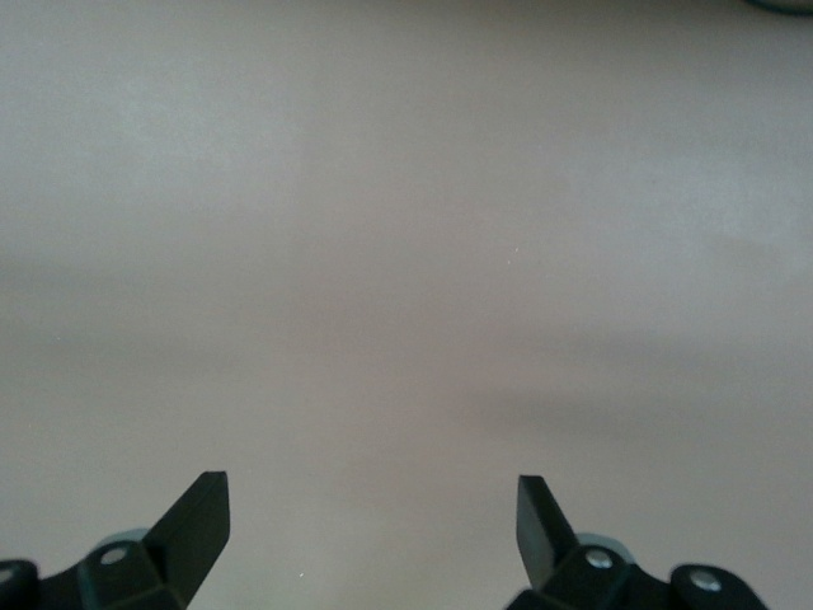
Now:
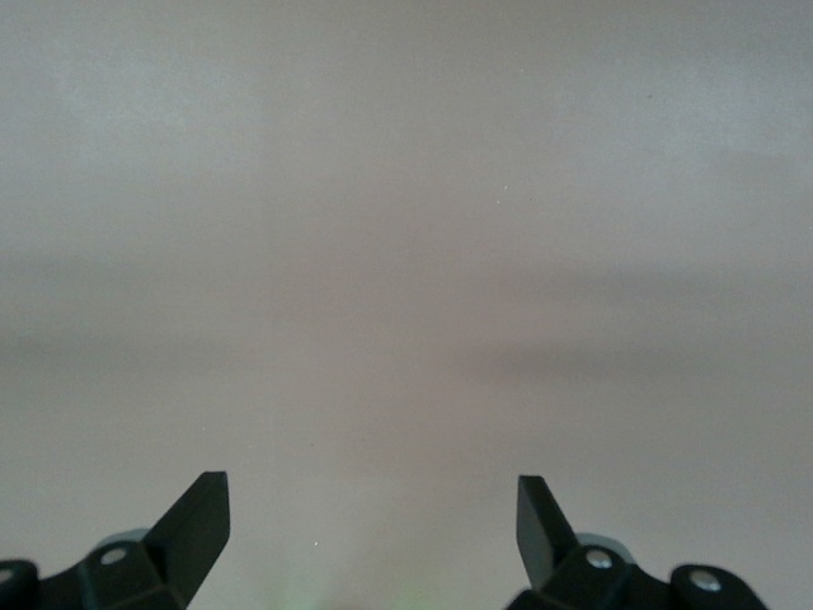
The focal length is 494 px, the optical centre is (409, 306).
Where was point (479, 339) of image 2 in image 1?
[480, 388]
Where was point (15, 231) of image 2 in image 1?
[62, 245]
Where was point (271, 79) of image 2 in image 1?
[313, 133]
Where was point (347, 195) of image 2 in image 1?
[370, 242]
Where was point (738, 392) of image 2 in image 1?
[723, 463]
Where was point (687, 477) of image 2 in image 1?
[670, 543]
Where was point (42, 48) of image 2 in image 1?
[115, 89]
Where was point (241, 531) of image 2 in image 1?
[231, 554]
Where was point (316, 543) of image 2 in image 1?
[302, 573]
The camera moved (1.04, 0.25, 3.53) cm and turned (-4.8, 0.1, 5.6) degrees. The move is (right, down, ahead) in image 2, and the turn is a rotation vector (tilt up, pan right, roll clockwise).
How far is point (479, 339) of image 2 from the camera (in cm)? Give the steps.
Match in image 1: (480, 388)
Lens distortion: small
With the camera's turn undone = (480, 388) rotated by (4.8, -0.1, -5.6) degrees = (484, 339)
Disparity in x = 484 - 479 = 5 px, too small to triangulate
Depth by eye ≈ 54.4 cm
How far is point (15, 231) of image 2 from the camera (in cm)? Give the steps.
Match in image 1: (62, 245)
Lens distortion: small
With the camera's turn undone = (62, 245) rotated by (4.8, -0.1, -5.6) degrees = (50, 237)
Disparity in x = 50 - 15 = 35 px
Pixels from centre = 50 - 409 = -359 px
Depth = (focal length * move right - pixels from centre * move ahead) / disparity = (494 * 1.04 - (-359) * 3.53) / 35 = (513.76 - (-1267.27)) / 35 = 1781.03 / 35 = 50.9 cm
